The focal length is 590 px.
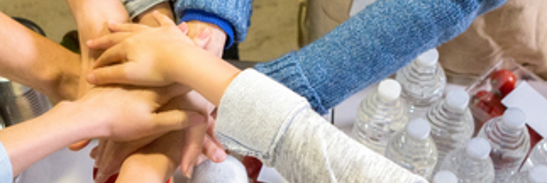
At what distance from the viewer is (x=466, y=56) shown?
1159mm

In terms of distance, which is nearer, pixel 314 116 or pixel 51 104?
pixel 314 116

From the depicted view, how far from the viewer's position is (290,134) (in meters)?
0.68

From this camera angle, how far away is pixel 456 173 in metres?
0.87

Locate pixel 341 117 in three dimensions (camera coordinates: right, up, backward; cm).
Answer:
(12, -5, -103)

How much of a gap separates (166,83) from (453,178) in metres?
0.44

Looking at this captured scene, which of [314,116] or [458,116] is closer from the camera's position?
[314,116]

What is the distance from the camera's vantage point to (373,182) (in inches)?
25.2

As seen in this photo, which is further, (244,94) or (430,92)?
(430,92)

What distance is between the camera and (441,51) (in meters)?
1.17

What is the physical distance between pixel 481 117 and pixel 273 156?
43cm

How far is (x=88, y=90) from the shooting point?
0.95m

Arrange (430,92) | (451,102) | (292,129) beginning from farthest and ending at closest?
(430,92) > (451,102) > (292,129)

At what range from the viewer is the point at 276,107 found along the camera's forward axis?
691 mm

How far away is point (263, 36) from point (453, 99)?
4.58 feet

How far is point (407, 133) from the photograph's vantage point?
31.5 inches

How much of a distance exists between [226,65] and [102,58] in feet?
0.76

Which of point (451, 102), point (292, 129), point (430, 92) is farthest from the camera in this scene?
point (430, 92)

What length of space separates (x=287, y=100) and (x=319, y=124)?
0.05m

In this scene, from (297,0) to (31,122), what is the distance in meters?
1.60

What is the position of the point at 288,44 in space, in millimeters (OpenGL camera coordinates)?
(53, 171, -2159)

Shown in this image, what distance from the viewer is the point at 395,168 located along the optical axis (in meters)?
0.65

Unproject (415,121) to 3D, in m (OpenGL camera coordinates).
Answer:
(0.18, -0.04, -0.79)
